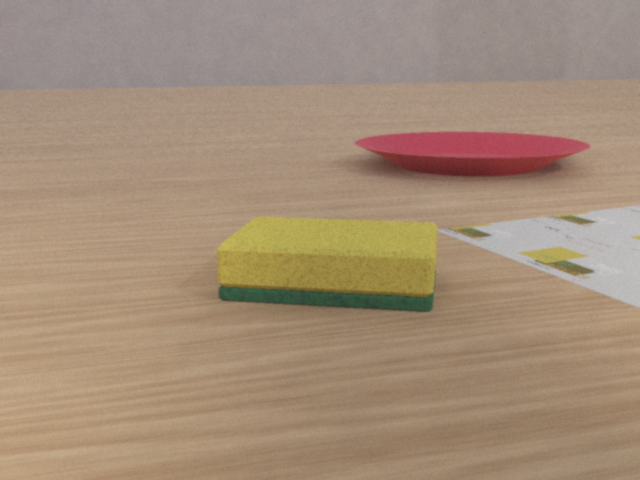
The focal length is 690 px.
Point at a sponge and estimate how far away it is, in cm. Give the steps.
Location: (330, 263)
Endpoints: (217, 258), (435, 267)
Apparent size = sqrt((435 - 217)**2 + (267 - 258)**2) = 218 px
Physical size ~ 8.8 cm
Distance = focal length * physical size / apparent size = 690 * 8.8 / 218 = 27.9 cm
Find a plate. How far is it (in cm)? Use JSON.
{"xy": [471, 148], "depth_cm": 72.3}
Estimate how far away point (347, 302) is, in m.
0.278
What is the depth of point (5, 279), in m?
0.321
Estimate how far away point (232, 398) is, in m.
0.205
